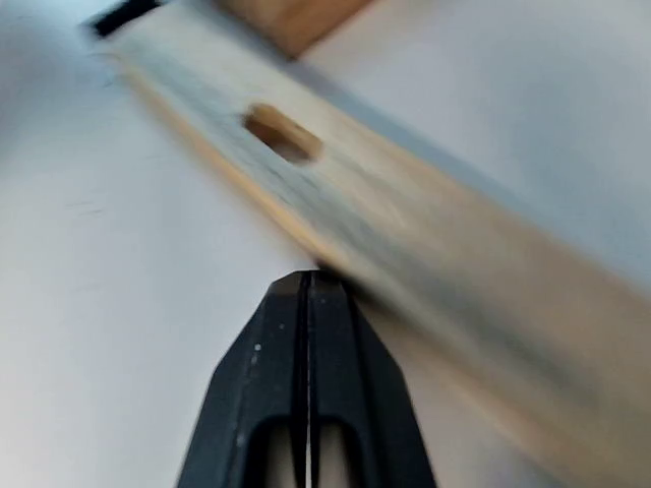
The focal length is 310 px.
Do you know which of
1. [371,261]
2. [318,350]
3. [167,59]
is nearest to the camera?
[318,350]

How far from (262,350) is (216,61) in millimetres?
110

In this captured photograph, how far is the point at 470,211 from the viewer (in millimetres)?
87

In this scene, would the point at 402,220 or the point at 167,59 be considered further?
the point at 167,59

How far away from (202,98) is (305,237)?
67 mm

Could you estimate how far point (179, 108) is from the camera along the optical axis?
0.364ft

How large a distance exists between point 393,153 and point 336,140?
19 mm

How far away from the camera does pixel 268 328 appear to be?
66mm

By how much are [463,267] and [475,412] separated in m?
0.035

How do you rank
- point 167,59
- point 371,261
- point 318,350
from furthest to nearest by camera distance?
point 167,59 → point 371,261 → point 318,350

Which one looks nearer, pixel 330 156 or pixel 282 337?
pixel 282 337

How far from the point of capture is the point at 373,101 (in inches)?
4.32

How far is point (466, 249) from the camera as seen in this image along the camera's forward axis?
82 millimetres

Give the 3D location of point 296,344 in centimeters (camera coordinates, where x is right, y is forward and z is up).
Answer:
(-0.4, 6.3, -1.7)

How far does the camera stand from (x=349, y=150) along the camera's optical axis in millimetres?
98

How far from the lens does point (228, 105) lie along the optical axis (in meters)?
0.106

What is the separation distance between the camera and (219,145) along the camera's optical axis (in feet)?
0.334

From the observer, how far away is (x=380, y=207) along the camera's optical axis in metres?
0.087

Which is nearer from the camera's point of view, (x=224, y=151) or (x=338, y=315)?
(x=338, y=315)

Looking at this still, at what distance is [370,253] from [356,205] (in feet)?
0.050

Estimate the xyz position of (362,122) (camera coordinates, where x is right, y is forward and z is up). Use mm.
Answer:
(16, 104, 47)

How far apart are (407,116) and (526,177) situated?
0.136 feet

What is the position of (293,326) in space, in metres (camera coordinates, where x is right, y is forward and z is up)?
(-0.005, 0.065, -0.014)
